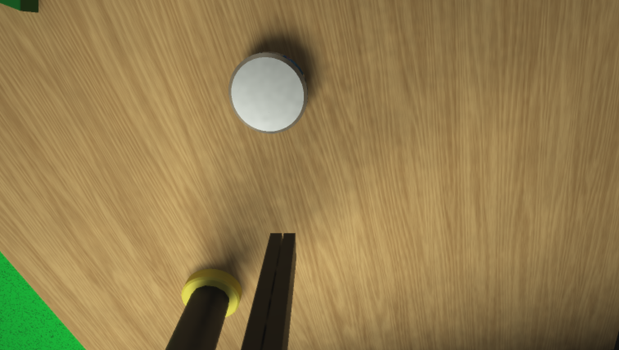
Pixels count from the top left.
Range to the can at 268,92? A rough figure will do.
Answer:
roughly 319 millimeters
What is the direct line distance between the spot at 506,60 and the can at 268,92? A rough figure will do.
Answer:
roughly 269 millimeters
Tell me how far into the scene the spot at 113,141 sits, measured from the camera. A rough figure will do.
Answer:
roughly 379 millimeters
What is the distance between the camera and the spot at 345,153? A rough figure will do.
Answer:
roughly 383 millimeters
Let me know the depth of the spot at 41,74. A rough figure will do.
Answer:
roughly 347 millimeters
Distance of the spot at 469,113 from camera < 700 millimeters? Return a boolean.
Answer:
true
